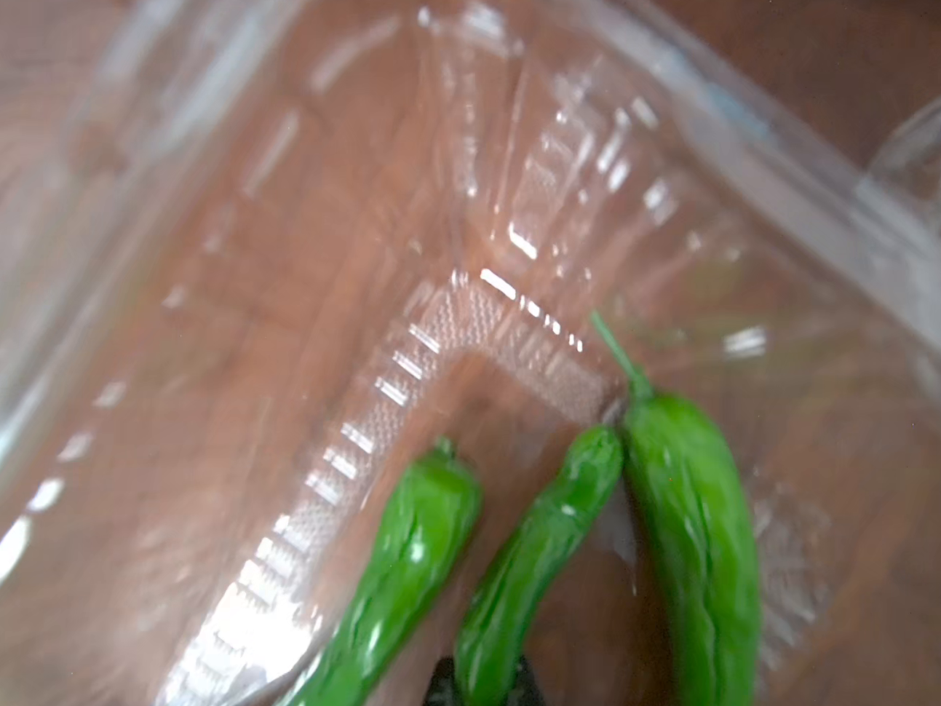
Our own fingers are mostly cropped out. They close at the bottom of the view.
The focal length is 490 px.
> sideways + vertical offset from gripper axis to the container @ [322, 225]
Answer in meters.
left: 0.033, up: 0.076
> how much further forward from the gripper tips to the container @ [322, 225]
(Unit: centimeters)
3.4
